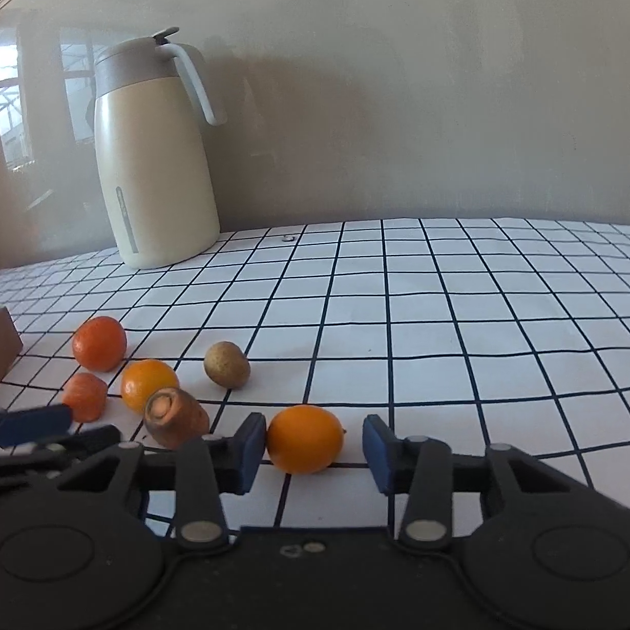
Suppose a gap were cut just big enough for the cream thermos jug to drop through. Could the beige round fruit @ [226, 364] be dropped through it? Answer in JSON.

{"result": "yes"}

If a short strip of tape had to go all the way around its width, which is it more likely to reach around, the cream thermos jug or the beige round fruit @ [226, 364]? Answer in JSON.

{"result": "the beige round fruit"}

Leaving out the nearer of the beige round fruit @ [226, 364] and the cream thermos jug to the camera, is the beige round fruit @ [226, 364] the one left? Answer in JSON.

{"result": "no"}

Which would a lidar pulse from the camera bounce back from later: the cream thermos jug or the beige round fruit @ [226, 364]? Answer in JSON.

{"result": "the cream thermos jug"}

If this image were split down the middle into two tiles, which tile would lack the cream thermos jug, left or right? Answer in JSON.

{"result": "right"}

